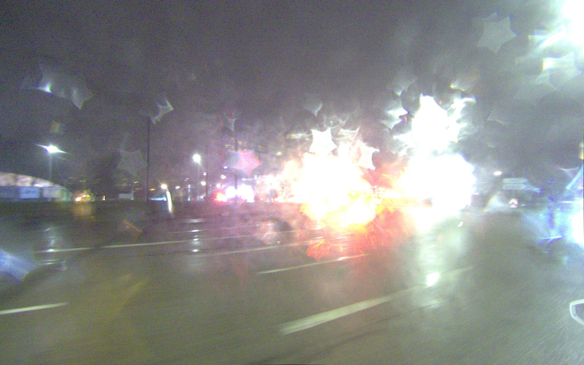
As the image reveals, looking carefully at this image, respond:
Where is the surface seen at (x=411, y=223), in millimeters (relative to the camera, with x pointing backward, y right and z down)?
(-13673, 5372, 1710)

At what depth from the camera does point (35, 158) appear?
69.7 m

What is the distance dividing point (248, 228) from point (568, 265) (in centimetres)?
895

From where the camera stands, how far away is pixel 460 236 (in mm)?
10159

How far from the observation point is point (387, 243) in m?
8.44

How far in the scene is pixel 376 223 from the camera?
1330cm

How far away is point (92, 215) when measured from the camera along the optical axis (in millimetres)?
15595

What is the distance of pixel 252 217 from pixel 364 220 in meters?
5.60

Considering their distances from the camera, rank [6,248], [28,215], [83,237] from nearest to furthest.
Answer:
[6,248] → [83,237] → [28,215]

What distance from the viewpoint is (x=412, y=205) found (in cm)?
4537

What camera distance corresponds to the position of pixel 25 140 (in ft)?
222

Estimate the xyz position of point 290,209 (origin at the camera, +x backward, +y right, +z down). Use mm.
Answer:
(-20250, -240, 1610)

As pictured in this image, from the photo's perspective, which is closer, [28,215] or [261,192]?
[28,215]

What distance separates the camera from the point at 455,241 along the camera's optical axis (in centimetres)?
892

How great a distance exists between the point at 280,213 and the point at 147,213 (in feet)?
23.8

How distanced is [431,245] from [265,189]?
46850mm

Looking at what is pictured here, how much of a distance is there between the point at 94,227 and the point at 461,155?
34.9m

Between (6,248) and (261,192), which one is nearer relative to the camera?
(6,248)

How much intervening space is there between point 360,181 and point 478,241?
5266cm

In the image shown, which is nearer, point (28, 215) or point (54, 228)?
point (54, 228)

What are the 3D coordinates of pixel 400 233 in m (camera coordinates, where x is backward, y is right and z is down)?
(-10.46, 3.72, 1.64)

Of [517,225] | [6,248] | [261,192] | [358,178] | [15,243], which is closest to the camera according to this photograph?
[6,248]

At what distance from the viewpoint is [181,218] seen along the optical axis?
44.9 feet
